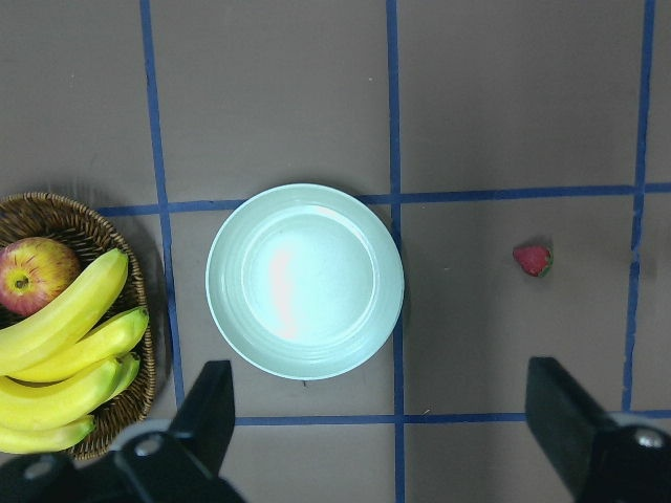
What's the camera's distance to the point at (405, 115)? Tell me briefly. Maybe 48.1 centimeters.
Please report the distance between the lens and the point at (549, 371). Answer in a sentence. The camera is 13.2 centimeters from the point at (549, 371).
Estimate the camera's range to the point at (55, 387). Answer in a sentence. The point at (55, 387) sits about 46.2 centimeters away.
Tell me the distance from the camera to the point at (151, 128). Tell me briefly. Roughly 49.3 centimeters.
